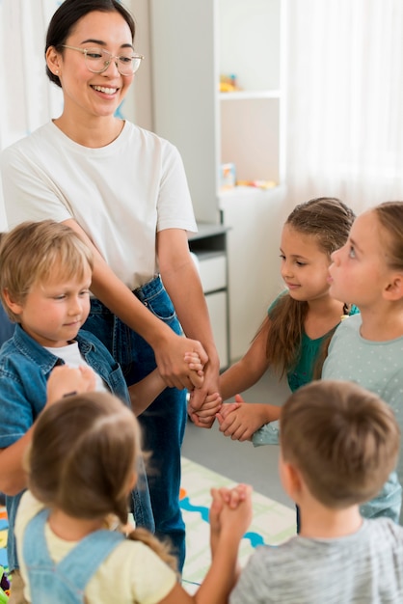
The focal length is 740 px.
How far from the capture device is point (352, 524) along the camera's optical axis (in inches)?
40.6

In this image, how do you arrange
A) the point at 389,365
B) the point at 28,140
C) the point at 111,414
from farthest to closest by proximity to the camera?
the point at 28,140
the point at 389,365
the point at 111,414

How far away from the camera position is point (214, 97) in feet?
12.5

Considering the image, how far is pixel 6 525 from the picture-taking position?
2.70 meters

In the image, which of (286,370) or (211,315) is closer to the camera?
(286,370)

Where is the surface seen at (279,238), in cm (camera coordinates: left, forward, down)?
(-44, 422, -36)

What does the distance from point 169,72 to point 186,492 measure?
2.23 metres

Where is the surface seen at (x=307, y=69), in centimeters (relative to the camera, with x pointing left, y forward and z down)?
(-55, 390, -122)

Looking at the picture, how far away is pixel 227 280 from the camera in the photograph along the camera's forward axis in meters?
3.96

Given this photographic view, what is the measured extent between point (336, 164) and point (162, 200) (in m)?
2.26

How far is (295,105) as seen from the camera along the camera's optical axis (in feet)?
13.1

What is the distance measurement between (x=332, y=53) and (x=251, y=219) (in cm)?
94

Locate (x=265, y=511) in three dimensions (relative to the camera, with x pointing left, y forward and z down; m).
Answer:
(-0.24, 2.77, 0.78)

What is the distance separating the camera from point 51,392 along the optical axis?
123 cm

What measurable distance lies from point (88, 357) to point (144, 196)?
45 cm

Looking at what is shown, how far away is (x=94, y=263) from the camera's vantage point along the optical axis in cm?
162

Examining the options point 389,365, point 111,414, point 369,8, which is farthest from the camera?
point 369,8

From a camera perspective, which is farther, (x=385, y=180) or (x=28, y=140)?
(x=385, y=180)

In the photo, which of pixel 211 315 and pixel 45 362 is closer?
pixel 45 362

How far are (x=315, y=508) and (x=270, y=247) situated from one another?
10.6 ft

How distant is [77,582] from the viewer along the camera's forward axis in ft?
3.38

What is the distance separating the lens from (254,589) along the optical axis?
3.34ft

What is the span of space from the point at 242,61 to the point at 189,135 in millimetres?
620
